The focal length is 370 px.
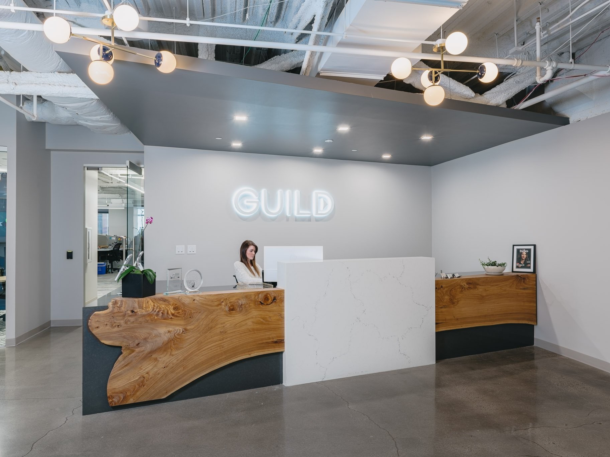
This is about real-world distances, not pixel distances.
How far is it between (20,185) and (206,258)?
8.63 ft

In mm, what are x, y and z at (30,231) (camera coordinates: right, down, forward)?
(-3858, 37, 5327)

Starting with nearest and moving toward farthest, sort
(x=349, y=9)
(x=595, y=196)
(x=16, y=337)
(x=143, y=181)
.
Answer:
(x=349, y=9) < (x=595, y=196) < (x=16, y=337) < (x=143, y=181)

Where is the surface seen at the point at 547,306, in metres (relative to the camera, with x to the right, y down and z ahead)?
(3.06, 0.99, 4.69)

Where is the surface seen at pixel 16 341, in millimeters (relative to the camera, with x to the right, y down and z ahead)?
(-3791, 1492, 4982)

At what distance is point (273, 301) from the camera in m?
3.52

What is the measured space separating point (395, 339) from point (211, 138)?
3379 mm

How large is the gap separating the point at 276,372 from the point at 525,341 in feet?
11.1

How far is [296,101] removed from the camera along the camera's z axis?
363cm

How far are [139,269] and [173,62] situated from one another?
1.70 meters

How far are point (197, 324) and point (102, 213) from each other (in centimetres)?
1622

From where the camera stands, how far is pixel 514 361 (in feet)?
14.0

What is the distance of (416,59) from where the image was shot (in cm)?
295

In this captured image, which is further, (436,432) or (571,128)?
(571,128)

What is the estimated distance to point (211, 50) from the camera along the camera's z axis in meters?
3.28

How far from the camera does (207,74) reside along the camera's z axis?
304 centimetres

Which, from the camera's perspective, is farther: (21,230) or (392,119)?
(21,230)

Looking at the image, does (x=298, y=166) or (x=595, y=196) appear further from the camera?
(x=298, y=166)

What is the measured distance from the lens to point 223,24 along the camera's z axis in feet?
8.63

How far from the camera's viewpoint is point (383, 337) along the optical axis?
12.9ft

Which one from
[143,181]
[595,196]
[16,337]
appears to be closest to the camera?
[595,196]

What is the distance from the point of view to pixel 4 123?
16.3 ft

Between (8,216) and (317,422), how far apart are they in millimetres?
4783
